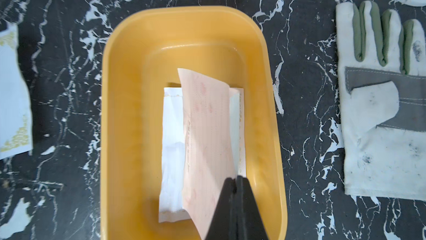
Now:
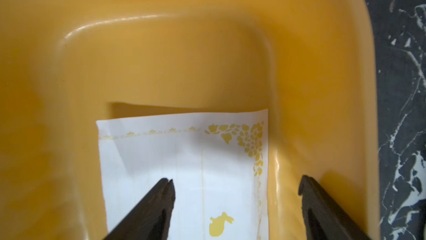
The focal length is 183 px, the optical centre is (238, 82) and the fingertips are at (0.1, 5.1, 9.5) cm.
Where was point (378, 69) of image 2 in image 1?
[300, 71]
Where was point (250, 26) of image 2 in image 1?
[234, 50]
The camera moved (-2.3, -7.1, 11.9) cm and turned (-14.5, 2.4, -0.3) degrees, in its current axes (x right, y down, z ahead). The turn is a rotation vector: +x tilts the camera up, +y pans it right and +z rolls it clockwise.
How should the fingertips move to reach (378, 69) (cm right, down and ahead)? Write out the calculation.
In image 1: (300, 71)
Lens distortion: small
Corrected for the turn = (300, 71) rotated by (14.5, -2.4, 0.3) degrees = (294, 24)
Shift in x = 294 - 378 = -84 px
Pixels from centre = 294 - 238 = 56 px
Depth = (focal length · move right - pixels from centre · move ahead) / shift = (183 · (-2.3) - 56 · 11.9) / (-84) = (-420.9 - 666.4) / (-84) = -1087.3 / (-84) = 12.9 cm
Right of the camera = (x - centre x) · depth / focal length = (378 - 238) · 12.9 / 183 = 9.9 cm
Down from the camera = (y - centre y) · depth / focal length = (69 - 82) · 12.9 / 183 = -0.9 cm
Offset = (right, down, depth) - fingertips = (9.9, -0.9, 12.9) - (0.1, 5.1, 9.5) = (9.8, -6.0, 3.4) cm
Between the fingers? no
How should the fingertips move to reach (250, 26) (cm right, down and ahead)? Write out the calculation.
In image 1: (234, 50)
Lens distortion: small
Corrected for the turn = (234, 50) rotated by (14.5, -2.4, 0.3) degrees = (226, -1)
Shift in y = -1 - 26 = -27 px
Pixels from centre = -1 - 82 = -83 px
Depth = (focal length · move down - pixels from centre · move ahead) / shift = (183 · (-7.1) - (-83) · 11.9) / (-27) = (-1299.3 - (-987.7)) / (-27) = -311.6 / (-27) = 11.5 cm
Right of the camera ≈ 0.8 cm
Down from the camera ≈ -3.3 cm
Offset = (right, down, depth) - fingertips = (0.8, -3.3, 11.5) - (0.1, 5.1, 9.5) = (0.7, -8.4, 2.0) cm
Between the fingers? no
